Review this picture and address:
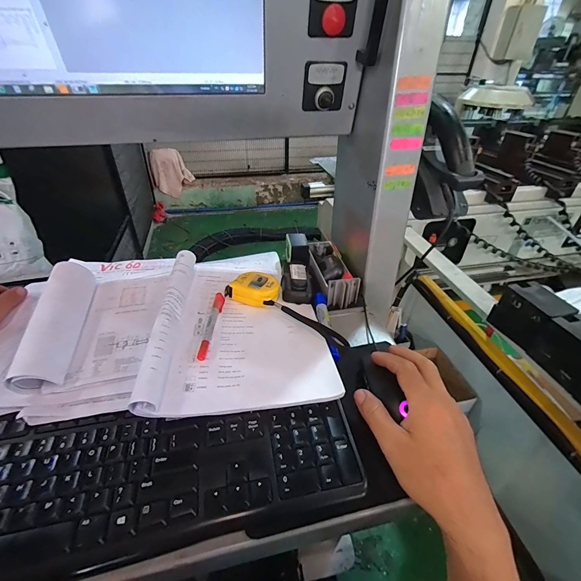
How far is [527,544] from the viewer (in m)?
1.051

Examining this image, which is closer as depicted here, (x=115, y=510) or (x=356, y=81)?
(x=115, y=510)

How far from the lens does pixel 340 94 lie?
1.473 feet

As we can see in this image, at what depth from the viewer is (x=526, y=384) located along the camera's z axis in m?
0.968

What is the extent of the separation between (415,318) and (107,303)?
148.4cm

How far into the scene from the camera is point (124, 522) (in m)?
0.253

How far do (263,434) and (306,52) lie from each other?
468 mm

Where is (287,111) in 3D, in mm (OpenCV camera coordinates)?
(-4, -259, 446)

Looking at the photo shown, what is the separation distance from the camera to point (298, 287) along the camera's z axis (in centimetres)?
49.0

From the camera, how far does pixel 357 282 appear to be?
484 millimetres

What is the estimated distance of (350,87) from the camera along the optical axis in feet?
1.468

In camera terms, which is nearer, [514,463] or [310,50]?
[310,50]

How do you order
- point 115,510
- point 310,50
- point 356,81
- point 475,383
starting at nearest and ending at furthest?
point 115,510 → point 310,50 → point 356,81 → point 475,383

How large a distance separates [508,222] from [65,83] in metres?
2.268

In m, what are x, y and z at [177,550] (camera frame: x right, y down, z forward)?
(-0.092, 0.214, 0.253)

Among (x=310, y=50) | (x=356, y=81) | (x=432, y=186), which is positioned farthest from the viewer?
(x=432, y=186)

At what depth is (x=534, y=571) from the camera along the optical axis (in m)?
1.015

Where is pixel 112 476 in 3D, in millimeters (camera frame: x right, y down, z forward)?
(-161, 168, 278)

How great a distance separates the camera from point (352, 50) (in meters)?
0.413

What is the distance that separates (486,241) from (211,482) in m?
2.248

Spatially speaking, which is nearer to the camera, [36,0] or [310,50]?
[36,0]

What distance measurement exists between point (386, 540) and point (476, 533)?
1187 mm

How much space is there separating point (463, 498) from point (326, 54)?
1.686ft
